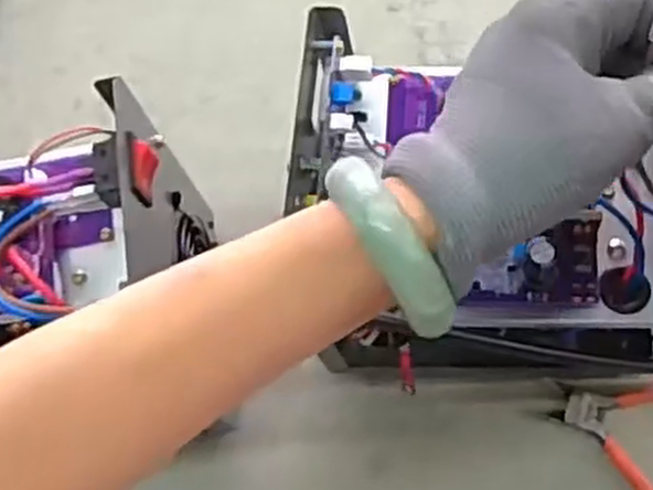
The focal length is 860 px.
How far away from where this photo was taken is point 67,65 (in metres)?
0.67

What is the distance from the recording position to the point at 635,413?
52.2cm

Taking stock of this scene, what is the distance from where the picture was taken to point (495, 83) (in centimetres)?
29.0

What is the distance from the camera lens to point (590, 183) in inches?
11.13

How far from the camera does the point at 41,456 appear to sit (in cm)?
28.4

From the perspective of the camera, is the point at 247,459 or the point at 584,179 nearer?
the point at 584,179

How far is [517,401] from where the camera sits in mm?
536

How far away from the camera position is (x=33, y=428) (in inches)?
10.97

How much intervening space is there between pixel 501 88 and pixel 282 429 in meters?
0.32

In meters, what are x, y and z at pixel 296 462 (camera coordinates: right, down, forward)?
(-0.017, 0.136, 0.548)

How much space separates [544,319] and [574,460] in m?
0.14

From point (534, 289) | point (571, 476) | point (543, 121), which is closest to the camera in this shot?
point (543, 121)

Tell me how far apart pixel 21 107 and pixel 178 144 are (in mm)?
124

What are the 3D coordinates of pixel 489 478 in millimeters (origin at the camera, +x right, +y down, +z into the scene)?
(102, 145, 529)

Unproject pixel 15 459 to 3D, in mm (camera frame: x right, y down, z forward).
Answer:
(-93, 65, 279)

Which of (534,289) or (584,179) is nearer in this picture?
(584,179)

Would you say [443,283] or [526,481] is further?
[526,481]

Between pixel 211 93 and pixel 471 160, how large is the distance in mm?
402

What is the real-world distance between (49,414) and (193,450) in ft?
0.90

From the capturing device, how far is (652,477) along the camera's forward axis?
0.51m

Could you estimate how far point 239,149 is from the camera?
63.4 centimetres

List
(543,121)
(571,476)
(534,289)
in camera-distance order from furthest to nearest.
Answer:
1. (571,476)
2. (534,289)
3. (543,121)

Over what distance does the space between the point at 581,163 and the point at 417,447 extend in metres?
0.31
